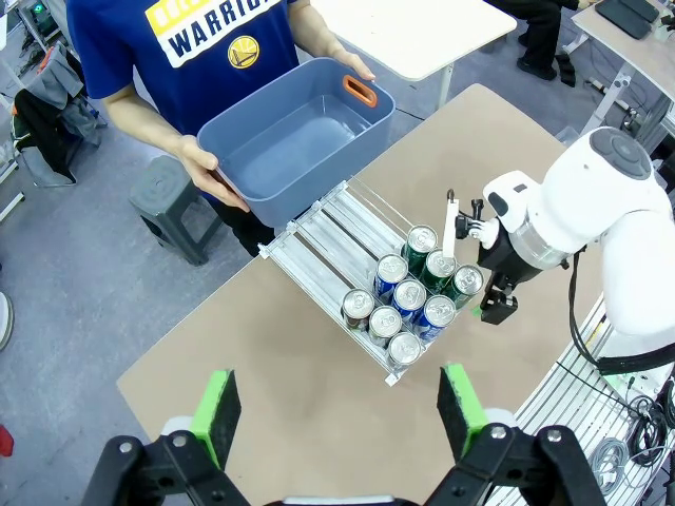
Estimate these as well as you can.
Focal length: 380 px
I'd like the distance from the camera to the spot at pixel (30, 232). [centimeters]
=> 189.3 cm
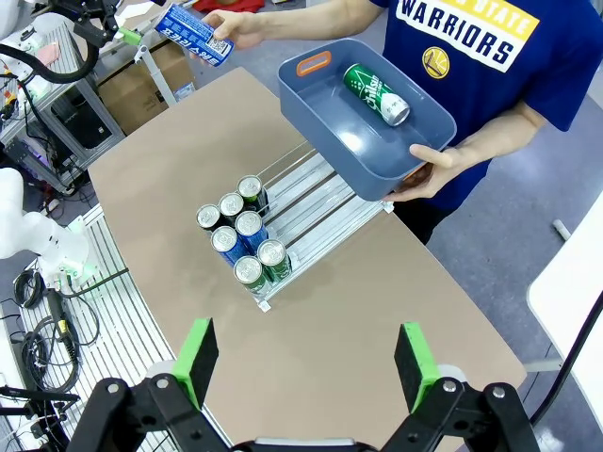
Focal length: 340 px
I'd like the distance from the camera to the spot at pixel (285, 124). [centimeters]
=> 89.6 cm
